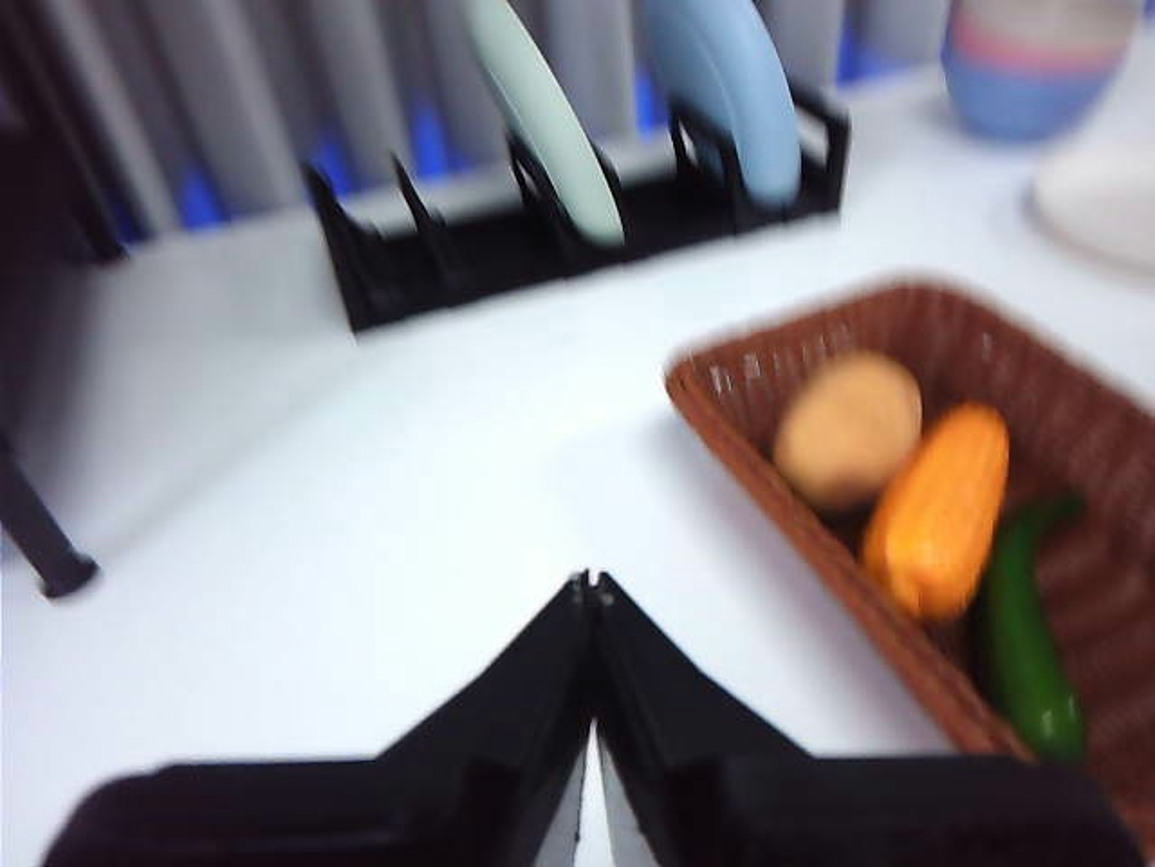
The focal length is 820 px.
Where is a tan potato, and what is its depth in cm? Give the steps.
Location: (852, 425)
Edge pixels: (803, 389), (896, 469)
Size in pixels = sqrt((896 - 803)^2 + (469 - 389)^2) = 123 px
Real size: about 5.6 cm
Distance = focal length * real size / size in pixels = 820 * 5.6 / 123 = 37.3 cm
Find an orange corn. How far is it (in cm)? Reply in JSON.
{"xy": [932, 524], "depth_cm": 34.5}
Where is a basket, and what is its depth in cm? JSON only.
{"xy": [1080, 438], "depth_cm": 40.7}
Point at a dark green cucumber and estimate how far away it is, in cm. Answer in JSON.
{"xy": [1029, 685], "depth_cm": 30.5}
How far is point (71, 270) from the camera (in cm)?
68.9
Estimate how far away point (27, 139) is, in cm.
62.5
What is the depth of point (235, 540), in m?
0.45
